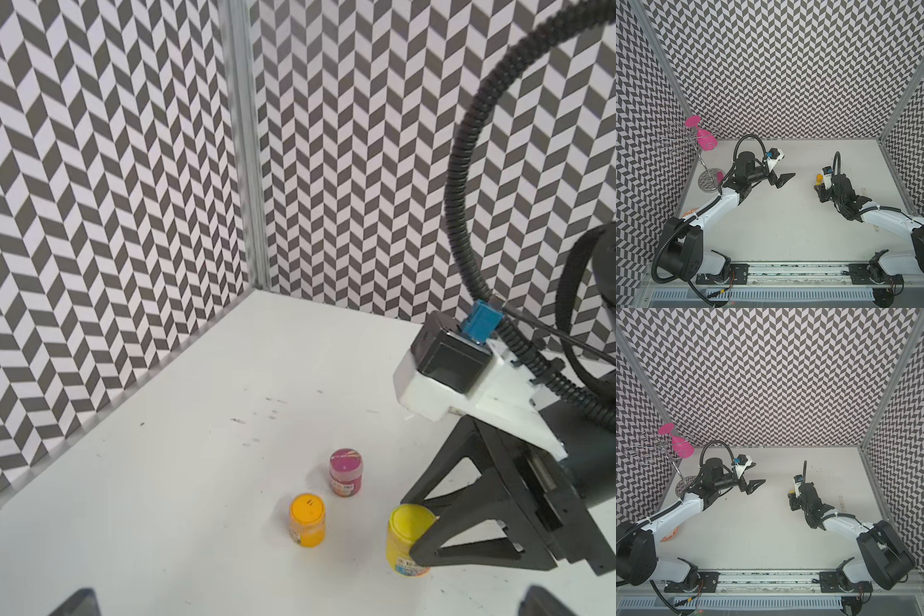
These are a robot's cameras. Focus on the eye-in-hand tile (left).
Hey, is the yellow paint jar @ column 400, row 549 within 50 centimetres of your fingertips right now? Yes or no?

yes

